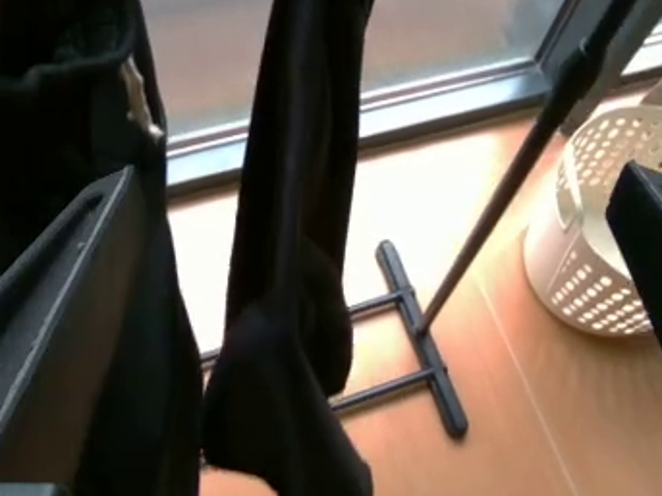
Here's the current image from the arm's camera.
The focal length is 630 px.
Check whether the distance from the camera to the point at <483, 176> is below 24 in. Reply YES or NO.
NO.
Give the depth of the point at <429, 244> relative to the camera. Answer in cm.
That's 131.9 cm.
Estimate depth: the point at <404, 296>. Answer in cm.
It's roughly 123.4 cm from the lens.
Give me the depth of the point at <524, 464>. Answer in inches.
The depth is 44.8 in.
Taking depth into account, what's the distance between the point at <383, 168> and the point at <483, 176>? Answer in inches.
Just about 9.0 in.
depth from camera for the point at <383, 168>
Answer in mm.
1394 mm from the camera.
